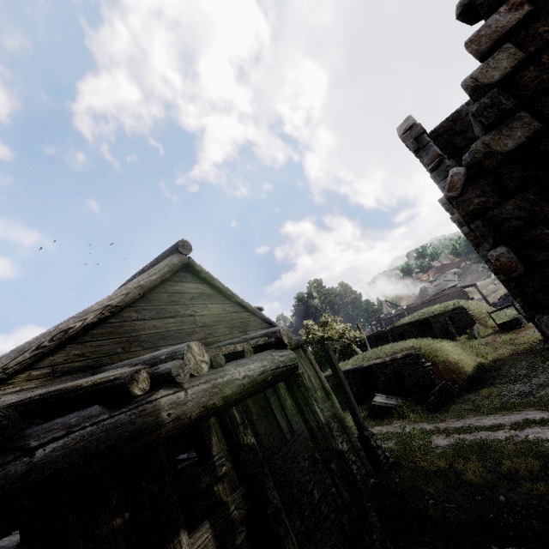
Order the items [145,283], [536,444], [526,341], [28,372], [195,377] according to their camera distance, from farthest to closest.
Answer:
[526,341] > [536,444] > [145,283] > [28,372] > [195,377]

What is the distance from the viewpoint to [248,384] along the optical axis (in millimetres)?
3918

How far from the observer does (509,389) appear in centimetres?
1441

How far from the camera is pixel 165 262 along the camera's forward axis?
21.7 ft

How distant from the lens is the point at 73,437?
212 cm

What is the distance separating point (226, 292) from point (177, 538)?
533cm

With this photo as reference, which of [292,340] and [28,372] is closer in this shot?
[28,372]

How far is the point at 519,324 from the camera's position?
23.4 metres

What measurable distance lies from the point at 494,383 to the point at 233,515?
1803 cm

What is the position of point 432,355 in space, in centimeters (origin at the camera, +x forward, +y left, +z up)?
(1817, -1048, -537)

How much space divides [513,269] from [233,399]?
371 cm

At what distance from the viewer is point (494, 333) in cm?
2458

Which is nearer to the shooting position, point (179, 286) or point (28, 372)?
point (28, 372)

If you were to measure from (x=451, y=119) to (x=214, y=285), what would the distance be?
885 centimetres

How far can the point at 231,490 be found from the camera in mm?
5250

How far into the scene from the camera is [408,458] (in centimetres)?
995

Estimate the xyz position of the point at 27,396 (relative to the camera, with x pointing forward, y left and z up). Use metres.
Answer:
(2.67, 2.40, -1.19)

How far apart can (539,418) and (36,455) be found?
1436 centimetres

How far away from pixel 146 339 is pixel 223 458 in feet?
9.19

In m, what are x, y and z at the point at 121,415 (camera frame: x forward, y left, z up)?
(2.47, 1.38, -1.27)

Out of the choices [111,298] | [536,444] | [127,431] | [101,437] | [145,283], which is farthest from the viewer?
[536,444]

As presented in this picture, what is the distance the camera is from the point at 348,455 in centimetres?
880
